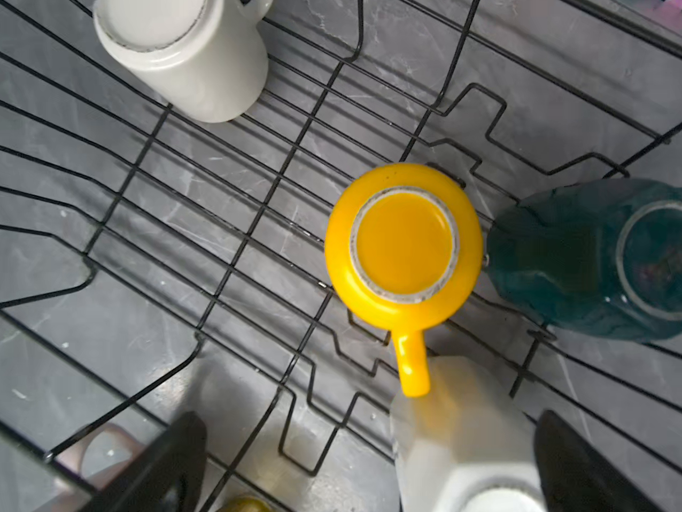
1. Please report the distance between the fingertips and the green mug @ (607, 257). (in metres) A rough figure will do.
Approx. 0.12 metres.
